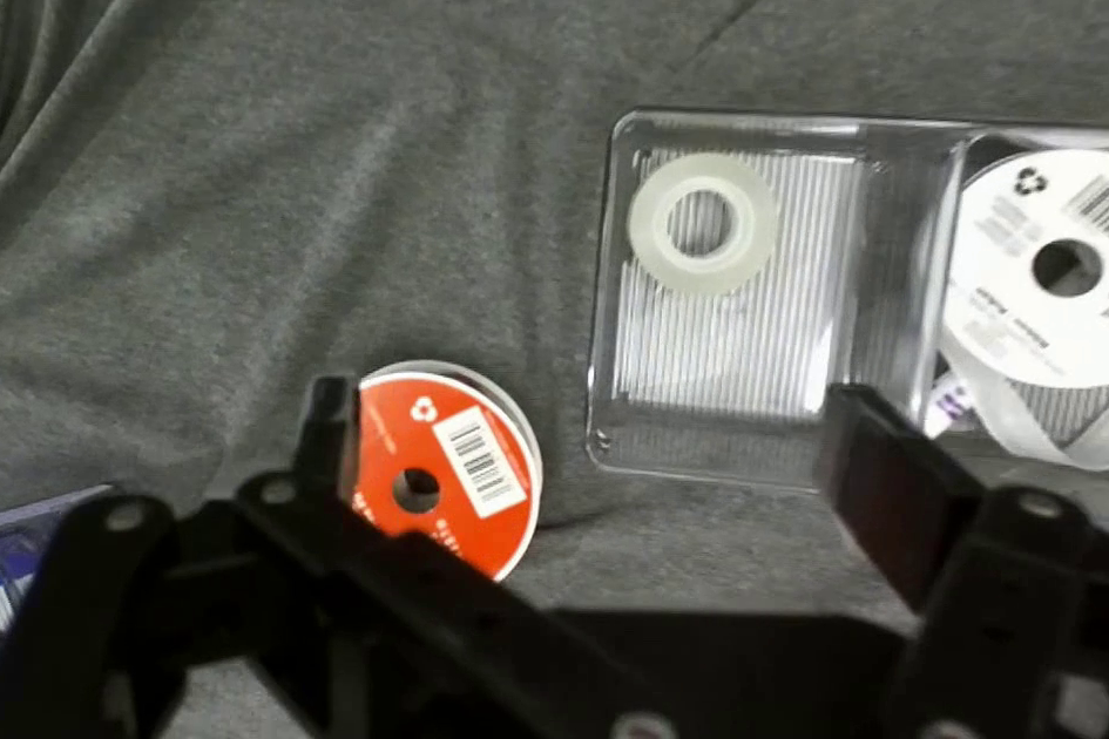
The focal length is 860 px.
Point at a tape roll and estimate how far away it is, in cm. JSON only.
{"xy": [702, 277], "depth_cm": 34.7}
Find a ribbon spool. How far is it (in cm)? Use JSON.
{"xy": [1036, 329], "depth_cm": 32.3}
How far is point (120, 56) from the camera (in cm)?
36.3
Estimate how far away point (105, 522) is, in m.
0.104
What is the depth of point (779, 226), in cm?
34.6
